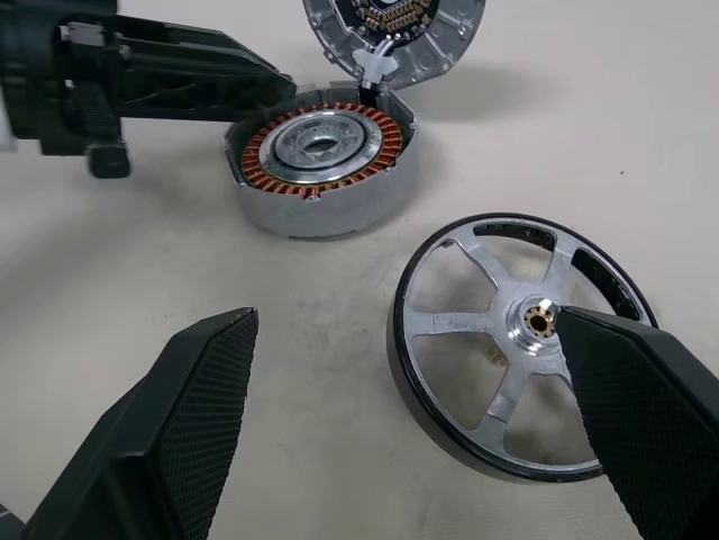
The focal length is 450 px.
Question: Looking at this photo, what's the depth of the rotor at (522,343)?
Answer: roughly 0.127 metres

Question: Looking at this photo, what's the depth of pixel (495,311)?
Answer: roughly 0.132 metres

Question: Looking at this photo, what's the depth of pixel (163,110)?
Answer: roughly 0.183 metres

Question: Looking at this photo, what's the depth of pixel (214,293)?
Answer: roughly 0.184 metres

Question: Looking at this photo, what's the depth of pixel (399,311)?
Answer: roughly 0.131 metres

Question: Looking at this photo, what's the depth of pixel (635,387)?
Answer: roughly 0.073 metres

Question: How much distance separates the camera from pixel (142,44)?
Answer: roughly 0.164 metres

